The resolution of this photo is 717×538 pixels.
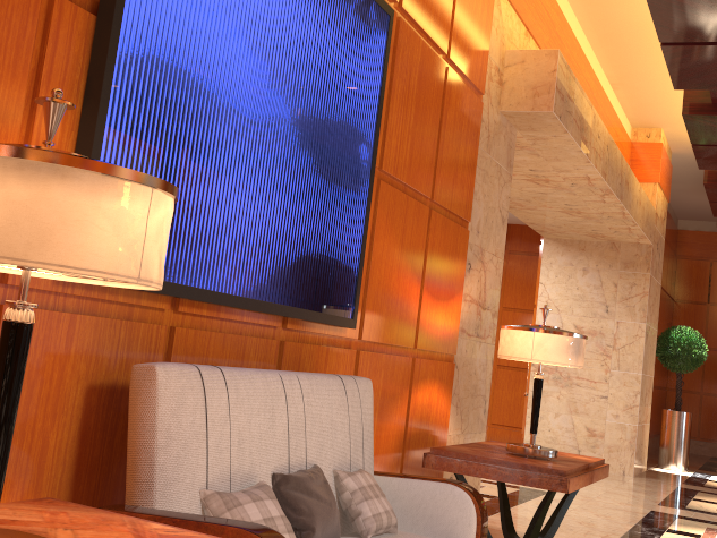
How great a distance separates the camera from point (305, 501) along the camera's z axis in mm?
3209

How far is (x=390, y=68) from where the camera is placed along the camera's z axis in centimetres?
469

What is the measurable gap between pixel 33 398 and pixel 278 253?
4.23 ft

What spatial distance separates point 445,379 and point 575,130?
2.44 metres

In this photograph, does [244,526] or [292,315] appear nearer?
[244,526]

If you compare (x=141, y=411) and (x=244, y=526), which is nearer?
(x=244, y=526)

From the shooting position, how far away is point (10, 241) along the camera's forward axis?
4.68 ft

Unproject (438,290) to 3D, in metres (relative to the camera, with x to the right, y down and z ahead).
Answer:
(0.45, 0.12, 5.66)

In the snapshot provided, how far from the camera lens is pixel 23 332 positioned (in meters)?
1.62

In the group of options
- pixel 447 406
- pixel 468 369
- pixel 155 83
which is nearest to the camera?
pixel 155 83

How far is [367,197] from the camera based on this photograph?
174 inches

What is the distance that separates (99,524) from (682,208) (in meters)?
16.9

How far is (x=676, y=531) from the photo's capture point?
790 cm

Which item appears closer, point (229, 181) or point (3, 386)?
point (3, 386)

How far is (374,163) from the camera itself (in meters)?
4.45

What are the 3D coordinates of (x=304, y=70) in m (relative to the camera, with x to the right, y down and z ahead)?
(-0.20, -0.75, 3.73)

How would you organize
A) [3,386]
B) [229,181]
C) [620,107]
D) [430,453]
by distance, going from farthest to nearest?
[620,107]
[430,453]
[229,181]
[3,386]

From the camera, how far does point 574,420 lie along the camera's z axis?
40.6 ft

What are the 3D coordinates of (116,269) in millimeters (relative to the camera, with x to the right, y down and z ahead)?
(-368, 0, 1510)

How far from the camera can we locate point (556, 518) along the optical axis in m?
5.76

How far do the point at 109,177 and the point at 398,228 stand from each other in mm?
3523

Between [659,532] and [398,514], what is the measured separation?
4.35 metres

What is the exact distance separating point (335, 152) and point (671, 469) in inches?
442
